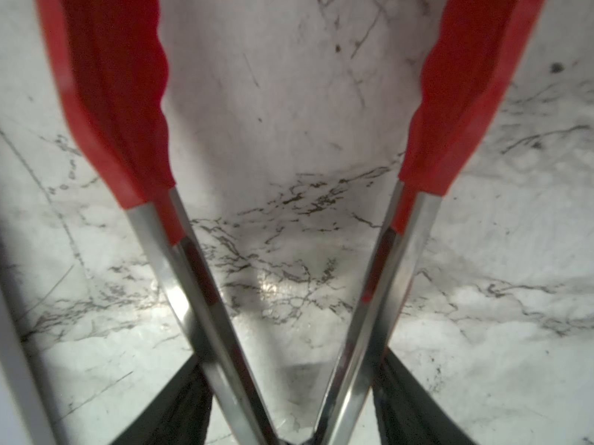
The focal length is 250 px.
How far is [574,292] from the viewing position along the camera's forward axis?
11.2 centimetres

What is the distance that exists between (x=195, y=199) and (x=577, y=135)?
137mm

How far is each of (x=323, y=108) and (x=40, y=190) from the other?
0.336 feet

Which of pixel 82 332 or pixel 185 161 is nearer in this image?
pixel 185 161

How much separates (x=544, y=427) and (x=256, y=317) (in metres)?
0.171

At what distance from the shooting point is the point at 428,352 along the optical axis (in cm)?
12.1

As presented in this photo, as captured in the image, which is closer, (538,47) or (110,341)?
(538,47)

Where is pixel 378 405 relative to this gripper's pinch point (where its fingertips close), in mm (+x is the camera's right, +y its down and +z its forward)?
(31, 13, -6)

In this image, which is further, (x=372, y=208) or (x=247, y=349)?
(x=247, y=349)

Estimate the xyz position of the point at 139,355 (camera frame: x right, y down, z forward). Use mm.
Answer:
(-72, 57, 114)

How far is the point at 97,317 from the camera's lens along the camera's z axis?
106 millimetres

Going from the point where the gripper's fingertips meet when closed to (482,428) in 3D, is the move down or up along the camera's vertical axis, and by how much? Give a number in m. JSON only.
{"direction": "down", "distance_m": 0.059}

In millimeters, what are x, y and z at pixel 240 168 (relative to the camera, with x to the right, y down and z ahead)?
(-20, -18, 87)

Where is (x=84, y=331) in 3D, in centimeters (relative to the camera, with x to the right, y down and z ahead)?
(-9.2, 4.4, 10.9)

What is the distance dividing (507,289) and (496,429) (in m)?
0.088

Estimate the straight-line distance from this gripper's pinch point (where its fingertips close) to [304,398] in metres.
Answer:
0.049

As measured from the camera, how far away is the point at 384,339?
0.251 ft

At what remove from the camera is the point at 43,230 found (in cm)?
9.2

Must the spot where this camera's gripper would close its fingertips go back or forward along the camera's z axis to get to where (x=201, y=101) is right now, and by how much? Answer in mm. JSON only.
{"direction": "back", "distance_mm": 17}

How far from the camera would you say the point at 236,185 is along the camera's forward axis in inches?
3.50

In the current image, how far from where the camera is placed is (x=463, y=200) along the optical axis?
94 mm

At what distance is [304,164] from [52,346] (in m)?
0.133

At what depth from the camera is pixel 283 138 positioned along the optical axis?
0.084m

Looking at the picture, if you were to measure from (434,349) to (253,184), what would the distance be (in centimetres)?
11.1

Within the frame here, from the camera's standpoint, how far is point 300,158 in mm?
87
